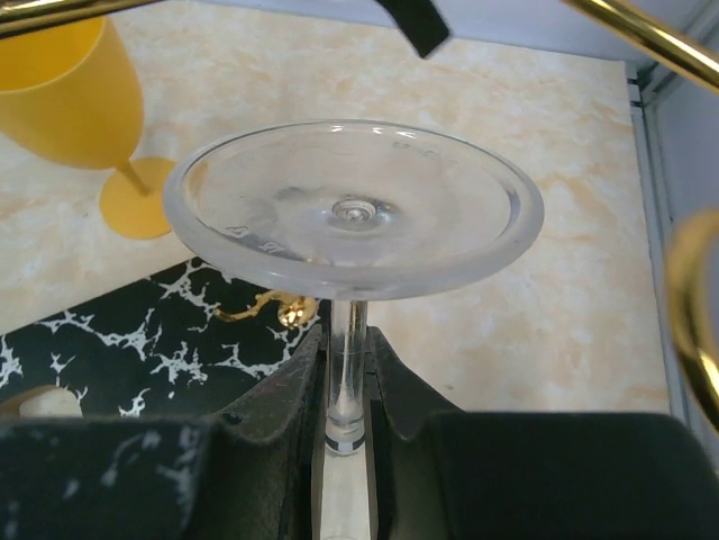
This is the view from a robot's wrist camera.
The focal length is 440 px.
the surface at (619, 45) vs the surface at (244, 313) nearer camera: the surface at (244, 313)
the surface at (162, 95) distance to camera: 0.39 m
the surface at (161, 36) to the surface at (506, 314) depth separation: 0.07 m
